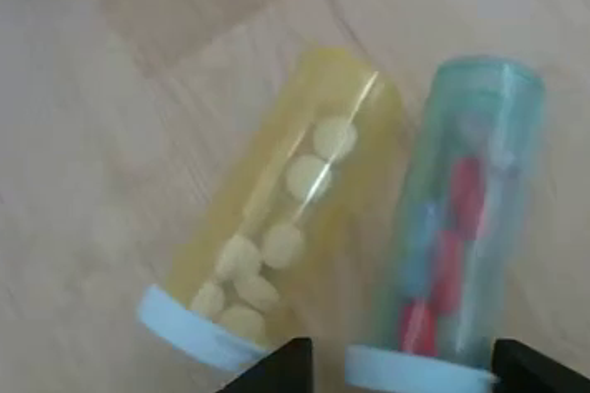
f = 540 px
Query: Estimate the left/right move needed to align the gripper with the small yellow translucent pill vial seen at (275, 239).
A. right 1 in B. left 1 in
Result: B.
